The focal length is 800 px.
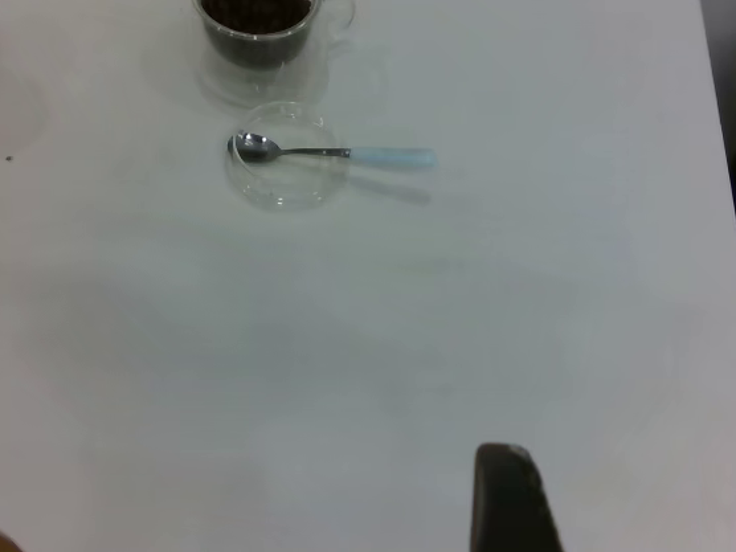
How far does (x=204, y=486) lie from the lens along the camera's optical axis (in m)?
0.449

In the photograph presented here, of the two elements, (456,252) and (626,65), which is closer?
(456,252)

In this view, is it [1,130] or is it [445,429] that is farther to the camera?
[1,130]

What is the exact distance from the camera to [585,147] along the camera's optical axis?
604mm

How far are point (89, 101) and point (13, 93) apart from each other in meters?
0.053

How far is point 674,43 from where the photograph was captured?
670 mm

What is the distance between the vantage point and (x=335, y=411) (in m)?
0.479

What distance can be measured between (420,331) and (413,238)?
0.071 meters

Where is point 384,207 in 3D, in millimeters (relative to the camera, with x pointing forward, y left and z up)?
(559, -11, 48)

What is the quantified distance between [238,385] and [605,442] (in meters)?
0.222

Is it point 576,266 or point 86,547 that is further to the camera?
point 576,266

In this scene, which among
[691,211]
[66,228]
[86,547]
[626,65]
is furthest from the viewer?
[626,65]

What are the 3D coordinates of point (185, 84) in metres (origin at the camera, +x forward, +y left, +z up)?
(0.596, 0.135, 0.142)

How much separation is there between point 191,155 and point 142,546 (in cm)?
26.6

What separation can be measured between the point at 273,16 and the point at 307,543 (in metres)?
0.352

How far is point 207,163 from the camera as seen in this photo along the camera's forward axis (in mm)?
562

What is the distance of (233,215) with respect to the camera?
0.542m

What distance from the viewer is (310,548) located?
1.436 feet

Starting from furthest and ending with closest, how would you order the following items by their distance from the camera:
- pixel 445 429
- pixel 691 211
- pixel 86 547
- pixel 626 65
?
pixel 626 65, pixel 691 211, pixel 445 429, pixel 86 547

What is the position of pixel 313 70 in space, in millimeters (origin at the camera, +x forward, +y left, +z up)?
(616, 42, 157)

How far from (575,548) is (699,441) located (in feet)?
0.352

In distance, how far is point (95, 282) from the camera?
0.506 metres

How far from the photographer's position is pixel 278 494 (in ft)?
1.479
